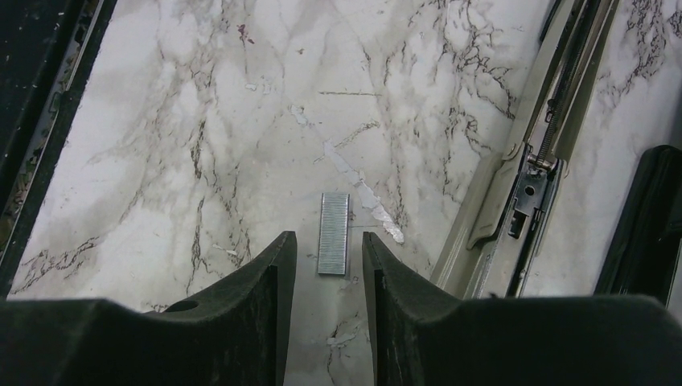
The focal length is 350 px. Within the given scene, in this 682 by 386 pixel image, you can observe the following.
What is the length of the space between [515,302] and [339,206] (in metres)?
0.132

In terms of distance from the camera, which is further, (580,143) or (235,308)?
(580,143)

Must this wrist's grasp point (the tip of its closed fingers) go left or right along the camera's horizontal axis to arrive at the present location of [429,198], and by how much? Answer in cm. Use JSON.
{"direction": "right", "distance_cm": 4.7}

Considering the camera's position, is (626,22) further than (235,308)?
Yes

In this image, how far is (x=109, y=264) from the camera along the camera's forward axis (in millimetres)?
158

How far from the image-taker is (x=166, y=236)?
16.2 cm

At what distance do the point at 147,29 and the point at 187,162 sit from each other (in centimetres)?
8.4

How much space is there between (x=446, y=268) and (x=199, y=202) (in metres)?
0.120

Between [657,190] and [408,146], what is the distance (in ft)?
0.379

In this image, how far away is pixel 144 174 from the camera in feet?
0.555

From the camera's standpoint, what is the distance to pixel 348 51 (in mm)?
188

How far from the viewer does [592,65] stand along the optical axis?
0.159m

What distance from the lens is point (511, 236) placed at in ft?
0.454

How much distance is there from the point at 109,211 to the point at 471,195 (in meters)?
0.173

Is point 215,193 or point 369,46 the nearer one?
point 215,193

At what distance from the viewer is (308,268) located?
15.9 centimetres

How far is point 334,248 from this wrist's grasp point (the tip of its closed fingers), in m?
0.012

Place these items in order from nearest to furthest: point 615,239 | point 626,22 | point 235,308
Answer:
1. point 235,308
2. point 615,239
3. point 626,22

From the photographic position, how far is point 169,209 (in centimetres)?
16.5

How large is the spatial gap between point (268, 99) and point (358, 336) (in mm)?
123

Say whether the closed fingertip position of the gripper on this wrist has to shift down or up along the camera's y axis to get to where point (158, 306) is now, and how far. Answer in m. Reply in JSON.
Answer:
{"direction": "down", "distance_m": 0.031}

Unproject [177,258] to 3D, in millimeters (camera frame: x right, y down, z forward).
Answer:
(-76, 29, 159)

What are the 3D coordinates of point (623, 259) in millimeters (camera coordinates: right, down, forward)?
(126, 29, 155)

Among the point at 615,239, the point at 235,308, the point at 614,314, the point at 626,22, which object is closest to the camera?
the point at 614,314

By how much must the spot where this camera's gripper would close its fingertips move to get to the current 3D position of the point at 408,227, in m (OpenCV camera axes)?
(0.036, -0.003, 0.015)

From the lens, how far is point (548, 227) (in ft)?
0.540

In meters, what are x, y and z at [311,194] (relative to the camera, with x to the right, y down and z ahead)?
(-0.015, 0.000, 0.168)
